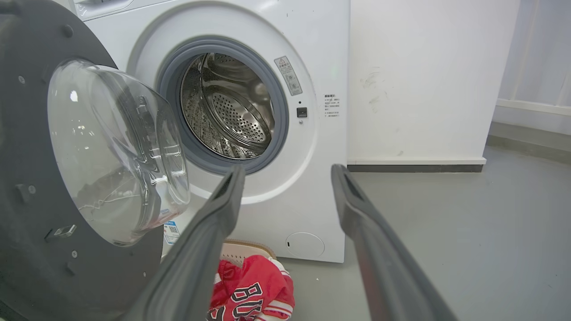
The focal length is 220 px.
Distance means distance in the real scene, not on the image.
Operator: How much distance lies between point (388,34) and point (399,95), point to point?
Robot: 25.6 cm
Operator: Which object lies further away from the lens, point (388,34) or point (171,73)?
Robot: Point (388,34)
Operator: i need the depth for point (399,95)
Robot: 96.2 cm
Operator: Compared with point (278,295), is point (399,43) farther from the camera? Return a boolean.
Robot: True
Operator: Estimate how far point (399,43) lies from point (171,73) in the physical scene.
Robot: 86.1 cm
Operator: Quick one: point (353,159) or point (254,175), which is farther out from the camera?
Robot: Point (353,159)
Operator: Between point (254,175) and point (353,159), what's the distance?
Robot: 69.8 cm
